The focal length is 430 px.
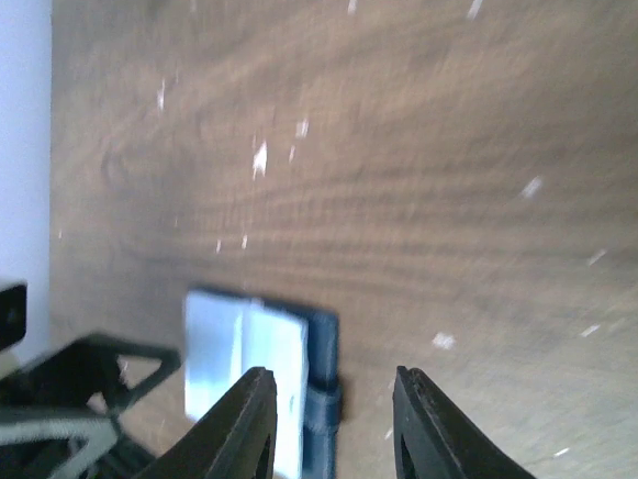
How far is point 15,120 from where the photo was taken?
657mm

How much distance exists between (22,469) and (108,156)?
1.097 ft

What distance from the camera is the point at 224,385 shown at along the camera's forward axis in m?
0.300

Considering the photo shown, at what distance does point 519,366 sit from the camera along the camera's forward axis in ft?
0.565

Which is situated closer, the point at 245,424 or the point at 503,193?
the point at 245,424

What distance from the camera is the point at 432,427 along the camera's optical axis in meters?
0.067

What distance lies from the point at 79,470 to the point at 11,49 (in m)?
0.679

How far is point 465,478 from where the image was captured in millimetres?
53

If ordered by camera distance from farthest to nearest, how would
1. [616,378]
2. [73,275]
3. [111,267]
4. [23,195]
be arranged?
1. [23,195]
2. [73,275]
3. [111,267]
4. [616,378]

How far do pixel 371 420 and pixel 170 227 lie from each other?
0.243m

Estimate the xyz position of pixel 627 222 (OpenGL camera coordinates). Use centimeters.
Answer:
(10.8, 0.6, -14.6)

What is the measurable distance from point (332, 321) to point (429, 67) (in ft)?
0.462

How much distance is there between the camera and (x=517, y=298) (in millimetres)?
173

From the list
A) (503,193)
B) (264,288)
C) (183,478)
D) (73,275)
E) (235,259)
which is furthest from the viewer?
(73,275)

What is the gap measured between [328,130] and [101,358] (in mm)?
238

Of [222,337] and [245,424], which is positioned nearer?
[245,424]

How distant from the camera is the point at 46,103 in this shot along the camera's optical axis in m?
0.684

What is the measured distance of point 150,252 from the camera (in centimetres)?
40.5

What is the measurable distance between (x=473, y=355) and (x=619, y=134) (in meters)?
0.103

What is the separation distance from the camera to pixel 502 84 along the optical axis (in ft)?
0.579

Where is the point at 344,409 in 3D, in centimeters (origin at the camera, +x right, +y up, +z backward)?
(1.4, -9.5, -23.9)

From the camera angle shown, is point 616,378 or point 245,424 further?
point 616,378

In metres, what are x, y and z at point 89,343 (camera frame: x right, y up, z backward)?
(-0.170, -0.077, -0.319)
